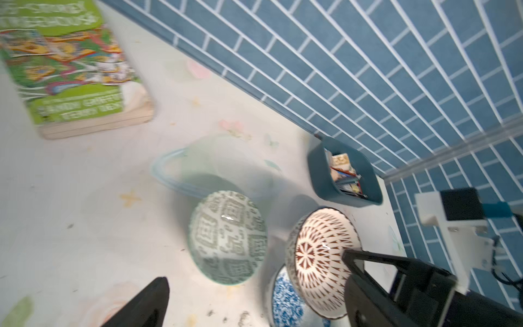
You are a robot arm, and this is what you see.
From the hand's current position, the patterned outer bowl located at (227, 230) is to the left.
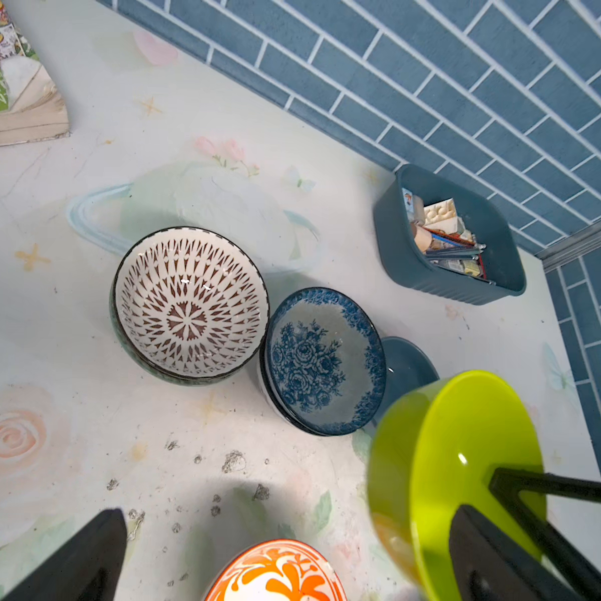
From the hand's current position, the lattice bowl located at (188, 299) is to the left.
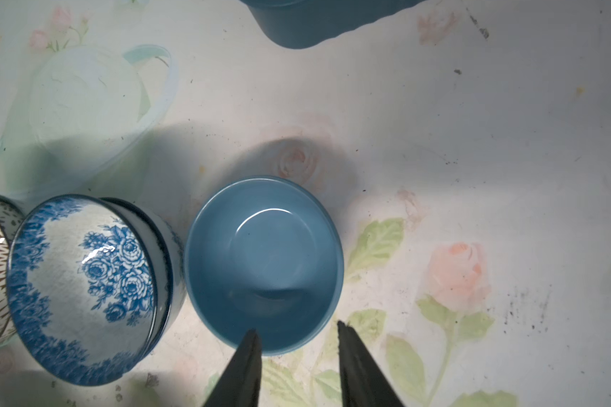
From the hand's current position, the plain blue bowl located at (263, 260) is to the left.
